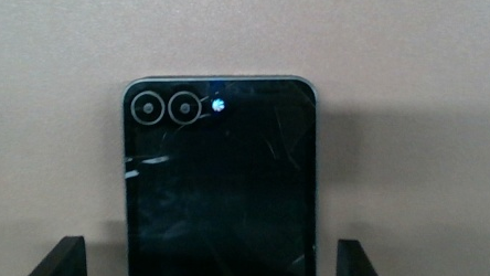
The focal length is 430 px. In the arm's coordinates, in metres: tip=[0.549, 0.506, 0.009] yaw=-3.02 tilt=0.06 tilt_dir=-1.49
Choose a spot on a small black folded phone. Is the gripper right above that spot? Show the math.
Small black folded phone: pixel (219, 192)
Where the gripper would land: (215, 249)
Gap right in the image ≈ 0.002 m
Gap up in the image ≈ 0.023 m
Image right, in the arm's axes = (cos(yaw), sin(yaw)) = (cos(-3.02), sin(-3.02)) = (-0.993, -0.121)
Image up, in the arm's axes = (-sin(yaw), cos(yaw)) = (0.121, -0.993)
Move = gap right × image right + gap up × image up = 0.002 × (-0.993, -0.121) + 0.023 × (0.121, -0.993) = (0.001, -0.023) m
Goal = tip + move = (0.549, 0.506) + (0.001, -0.023) = (0.550, 0.483) m
Distance to move = √(0.001² + (-0.023)²) = 0.023 m
Lined up (within 0.02 m)? 0.023 ≥ 0.02, so no
